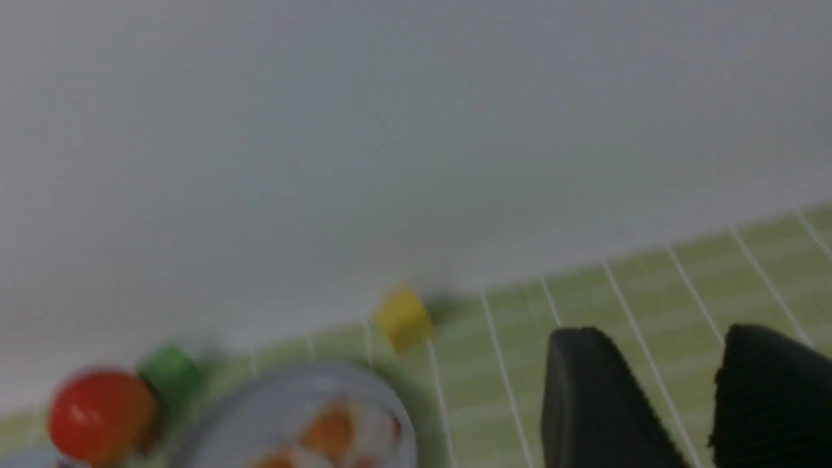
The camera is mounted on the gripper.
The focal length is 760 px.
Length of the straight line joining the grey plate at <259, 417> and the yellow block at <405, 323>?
roughly 13.2 cm

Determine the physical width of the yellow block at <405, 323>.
My estimate is 3.6 cm.

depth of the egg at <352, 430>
Maybe 54.1 cm.

